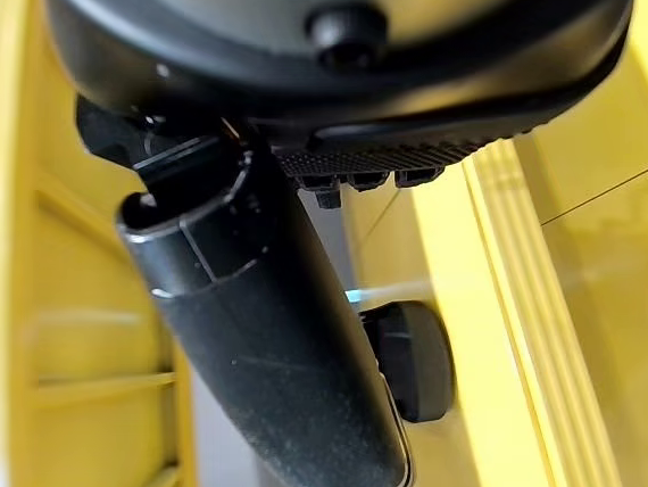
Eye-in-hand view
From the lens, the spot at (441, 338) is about 36.0 cm away.
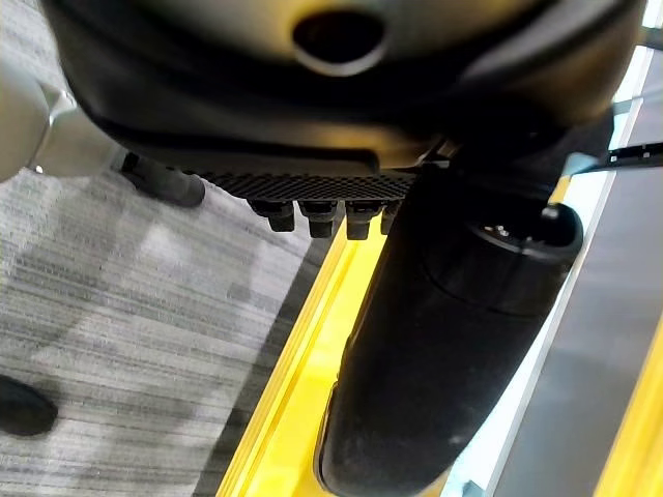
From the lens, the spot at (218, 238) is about 54.4 cm away.
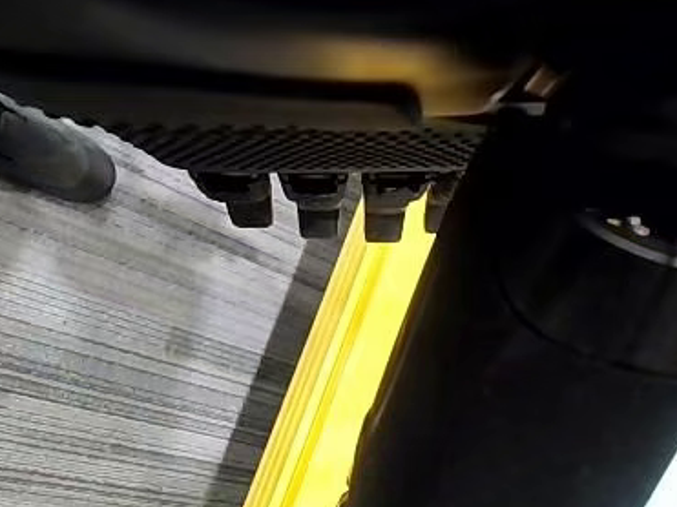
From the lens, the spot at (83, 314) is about 54.3 cm away.
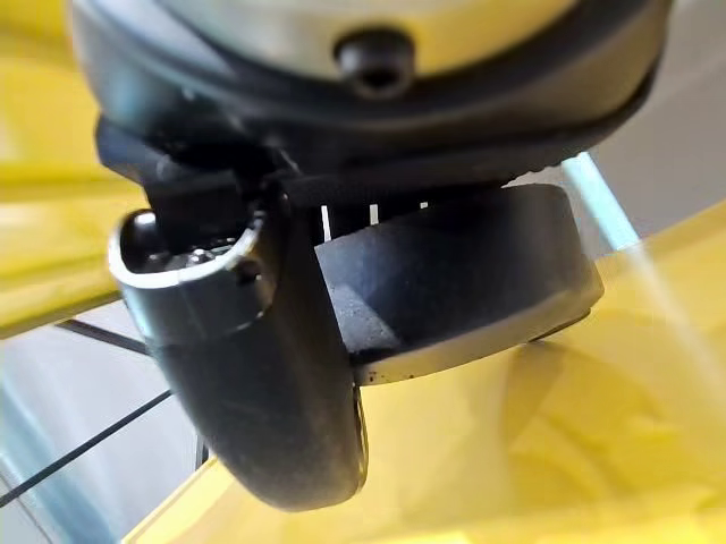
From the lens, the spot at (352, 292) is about 8.6 cm away.
